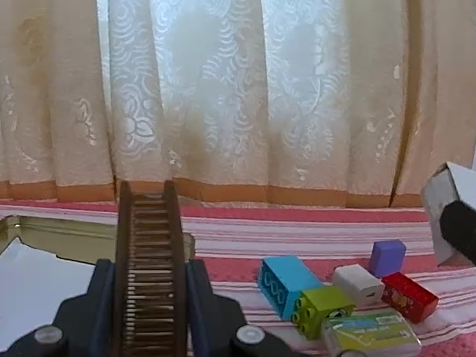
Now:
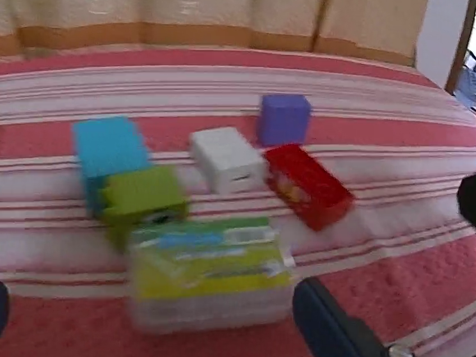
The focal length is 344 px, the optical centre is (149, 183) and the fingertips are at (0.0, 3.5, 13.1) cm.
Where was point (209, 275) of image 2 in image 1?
[375, 339]
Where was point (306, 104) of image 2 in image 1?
[402, 245]
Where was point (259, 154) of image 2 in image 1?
[379, 280]
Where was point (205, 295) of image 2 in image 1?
[376, 349]
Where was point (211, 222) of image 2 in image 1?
[366, 315]
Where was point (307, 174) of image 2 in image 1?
[409, 288]
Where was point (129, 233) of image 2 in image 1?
[323, 323]
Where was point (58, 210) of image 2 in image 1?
[257, 315]
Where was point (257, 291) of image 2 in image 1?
[401, 345]
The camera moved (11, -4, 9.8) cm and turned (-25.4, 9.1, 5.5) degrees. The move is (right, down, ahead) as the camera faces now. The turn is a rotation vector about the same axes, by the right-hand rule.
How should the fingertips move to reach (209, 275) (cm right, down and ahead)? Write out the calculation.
Same point in image 1: (375, 339)
Lens distortion: too large to triangulate
Depth ≈ 14.6 cm
Right of the camera = (x − centre x) × depth / focal length = (209 − 149) × 14.6 / 344 = 2.5 cm
Down from the camera = (y − centre y) × depth / focal length = (275 − 183) × 14.6 / 344 = 3.9 cm
Offset = (right, down, depth) − fingertips = (2.5, 3.9, 14.6) − (0.0, 3.5, 13.1) = (2.5, 0.4, 1.5) cm
Would closing now pinch that exact spot? maybe
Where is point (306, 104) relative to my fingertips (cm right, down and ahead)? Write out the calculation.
Same point in image 1: (402, 245)
Lens distortion: too large to triangulate
Depth ≈ 24.6 cm
Right of the camera ≈ 12.4 cm
Down from the camera ≈ -6.3 cm
Offset = (right, down, depth) − fingertips = (12.4, -6.3, 24.6) − (0.0, 3.5, 13.1) = (12.4, -9.8, 11.5) cm
Would closing now pinch that exact spot? no
